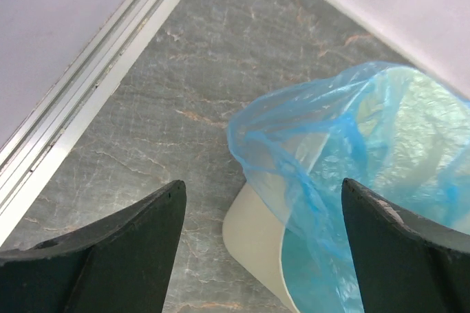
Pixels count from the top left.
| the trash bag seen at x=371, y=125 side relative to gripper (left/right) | Right |
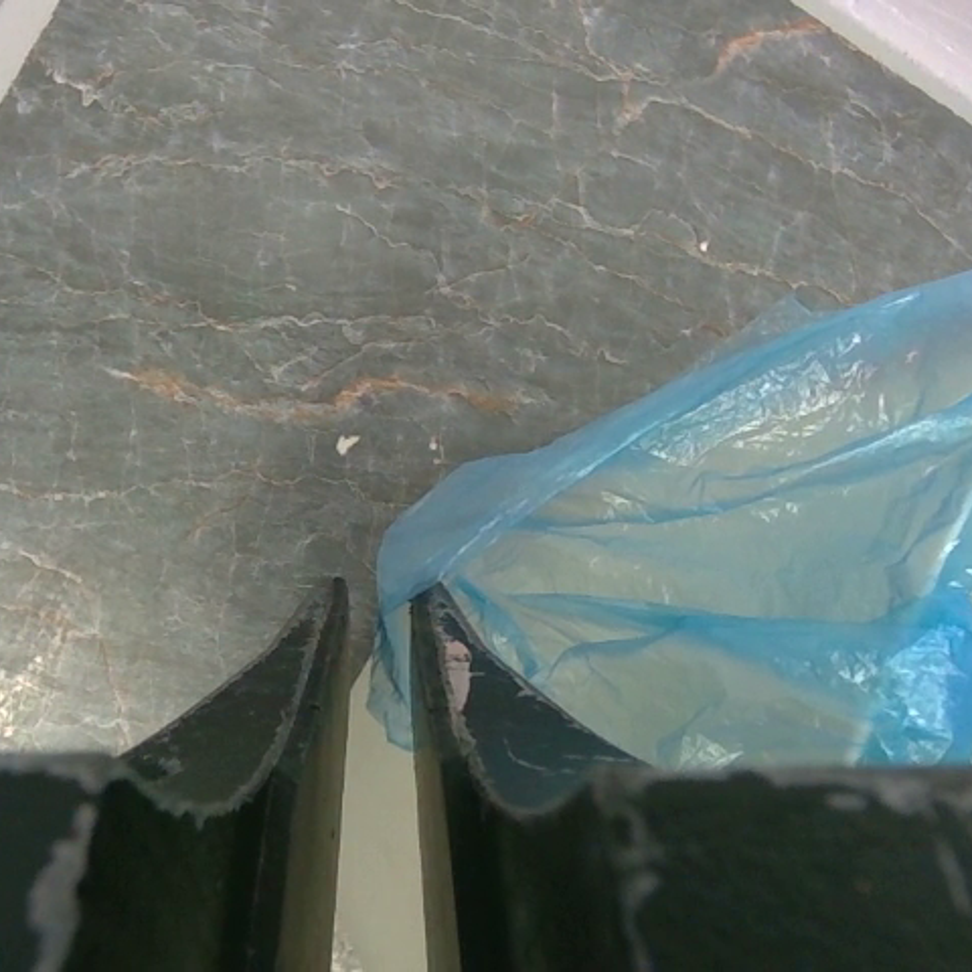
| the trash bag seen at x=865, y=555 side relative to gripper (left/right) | Right |
